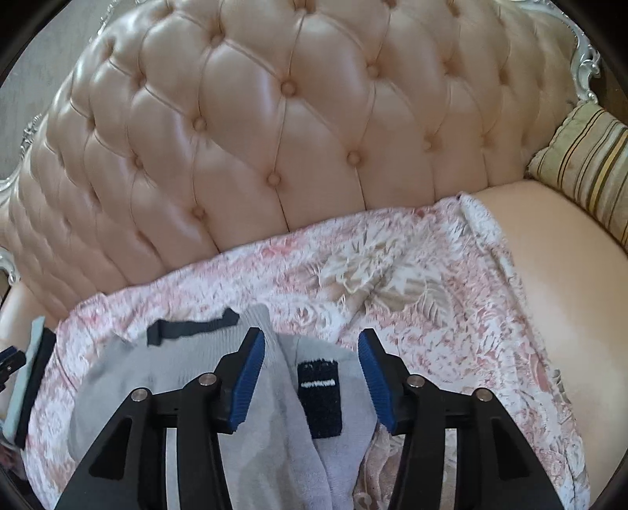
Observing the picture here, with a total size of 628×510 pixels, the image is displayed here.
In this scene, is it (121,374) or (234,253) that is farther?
(234,253)

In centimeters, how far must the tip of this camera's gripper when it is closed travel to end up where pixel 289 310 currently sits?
10.6

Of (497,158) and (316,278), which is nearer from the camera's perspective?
(316,278)

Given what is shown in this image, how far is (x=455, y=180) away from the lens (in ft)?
1.159

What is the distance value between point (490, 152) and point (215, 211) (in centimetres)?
50.3

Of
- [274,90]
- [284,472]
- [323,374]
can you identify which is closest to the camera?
[284,472]

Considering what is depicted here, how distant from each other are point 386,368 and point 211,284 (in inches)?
11.15

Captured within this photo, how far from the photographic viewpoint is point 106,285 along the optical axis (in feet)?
1.426

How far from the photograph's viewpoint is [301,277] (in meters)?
0.273

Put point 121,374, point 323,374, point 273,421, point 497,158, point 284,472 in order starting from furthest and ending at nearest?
point 497,158 → point 121,374 → point 323,374 → point 273,421 → point 284,472

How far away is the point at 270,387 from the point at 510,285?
0.237m

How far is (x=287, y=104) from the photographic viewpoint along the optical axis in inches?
10.86

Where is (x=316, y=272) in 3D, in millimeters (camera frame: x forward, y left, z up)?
(273, -8, -1)

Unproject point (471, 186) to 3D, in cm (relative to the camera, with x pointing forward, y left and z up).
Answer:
(35.8, -30.2, 15.8)

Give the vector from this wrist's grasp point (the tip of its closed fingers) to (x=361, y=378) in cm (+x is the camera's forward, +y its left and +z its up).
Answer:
(2.0, -3.4, -3.6)

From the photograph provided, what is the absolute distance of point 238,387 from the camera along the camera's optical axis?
0.077 metres

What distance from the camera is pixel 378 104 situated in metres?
0.279

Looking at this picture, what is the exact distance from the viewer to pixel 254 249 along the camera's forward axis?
1.197 ft

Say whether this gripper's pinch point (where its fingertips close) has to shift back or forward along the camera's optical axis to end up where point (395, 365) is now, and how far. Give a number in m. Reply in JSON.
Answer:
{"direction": "back", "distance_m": 0.043}

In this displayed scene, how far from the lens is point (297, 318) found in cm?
22.0

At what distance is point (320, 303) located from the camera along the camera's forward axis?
228mm

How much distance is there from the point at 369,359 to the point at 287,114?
32.0 centimetres

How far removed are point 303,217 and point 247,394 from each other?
1.118ft

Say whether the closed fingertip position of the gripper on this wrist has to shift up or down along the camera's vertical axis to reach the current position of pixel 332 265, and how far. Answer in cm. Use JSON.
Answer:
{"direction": "up", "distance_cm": 4.3}

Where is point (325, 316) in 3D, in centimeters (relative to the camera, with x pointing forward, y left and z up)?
(21.0, -1.4, -4.0)

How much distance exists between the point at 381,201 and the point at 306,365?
309mm

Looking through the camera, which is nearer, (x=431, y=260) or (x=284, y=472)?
(x=284, y=472)
